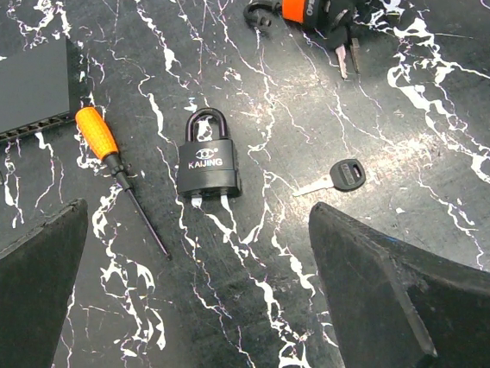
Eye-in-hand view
Operator: Looking down the gripper's axis, how far ahead of the tips is the orange-handled screwdriver at column 91, row 123? Tell me briefly.
Robot: The orange-handled screwdriver at column 91, row 123: 0.198 m.
Operator: How much reach is still needed along the approach axis to get level with the black box at column 17, row 96? Tell me briefly.
Robot: Around 0.252 m to go.
Operator: Check: the orange-handled screwdriver at column 91, row 123 lies to the left of the end effector? (yes/no)
Robot: yes
Operator: The dark padlock at column 208, row 177 — how far ahead of the fingertips along the approach axis? Tell me briefly.
Robot: Close to 0.122 m.
Operator: Give the lateral move that would center the gripper on the dark padlock at column 208, row 177. Tell me briefly.
Robot: Around 0.007 m right.
